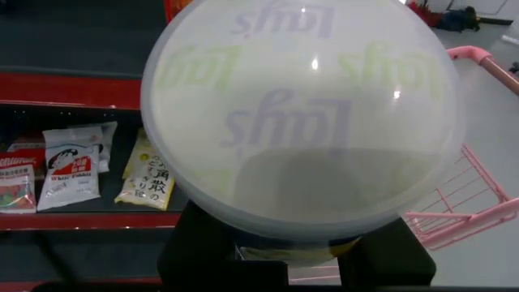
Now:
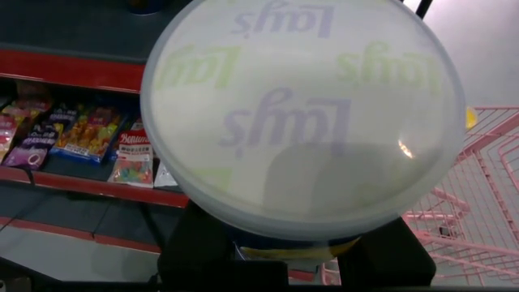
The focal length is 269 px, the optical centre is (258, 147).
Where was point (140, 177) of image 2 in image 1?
[18, 202]
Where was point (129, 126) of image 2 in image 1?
[4, 148]
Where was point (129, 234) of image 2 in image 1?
[22, 275]
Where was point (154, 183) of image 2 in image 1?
[38, 207]
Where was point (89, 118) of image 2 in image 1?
out of view
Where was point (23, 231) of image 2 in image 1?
out of view
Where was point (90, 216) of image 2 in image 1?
out of view
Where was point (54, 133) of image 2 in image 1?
out of view
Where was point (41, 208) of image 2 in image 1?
out of view
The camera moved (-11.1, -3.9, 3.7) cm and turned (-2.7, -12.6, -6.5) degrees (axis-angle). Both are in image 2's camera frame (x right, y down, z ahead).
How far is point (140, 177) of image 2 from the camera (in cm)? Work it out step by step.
In image 1: (18, 202)
Lens distortion: small
Without the rotation = (18, 202) rotated by (2.7, 12.6, 6.5) degrees = (106, 162)
Parallax in x = 106 − 140 = -34 px
Pixels from centre = 106 − 258 = -152 px
Depth = (focal length × move right − pixels from centre × move ahead) / parallax = (269 × (-11.1) − (-152) × 3.7) / (-34) = (-2985.9 − (-562.4)) / (-34) = -2423.5 / (-34) = 71.3 cm
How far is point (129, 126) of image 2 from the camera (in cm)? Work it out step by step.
In image 1: (4, 148)
Lens distortion: small
Without the rotation = (4, 148) rotated by (2.7, 12.6, 6.5) degrees = (99, 115)
Parallax in x = 99 − 129 = -30 px
Pixels from centre = 99 − 258 = -159 px
Depth = (focal length × move right − pixels from centre × move ahead) / parallax = (269 × (-11.1) − (-159) × 3.7) / (-30) = (-2985.9 − (-588.3)) / (-30) = -2397.6 / (-30) = 79.9 cm
